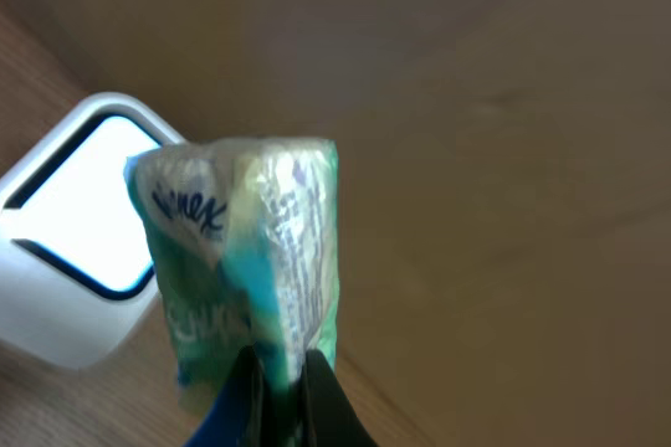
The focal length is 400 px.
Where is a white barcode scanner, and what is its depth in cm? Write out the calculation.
Position in the image: (36, 271)
Endpoints: (8, 174), (146, 311)
Size in pixels = √((146 - 8)² + (311 - 174)²) = 194 px
True size ≈ 9.1 cm
Depth = focal length · true size / size in pixels = 400 · 9.1 / 194 = 18.8 cm
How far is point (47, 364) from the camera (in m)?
0.222
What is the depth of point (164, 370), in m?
0.264
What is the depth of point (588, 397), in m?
0.339
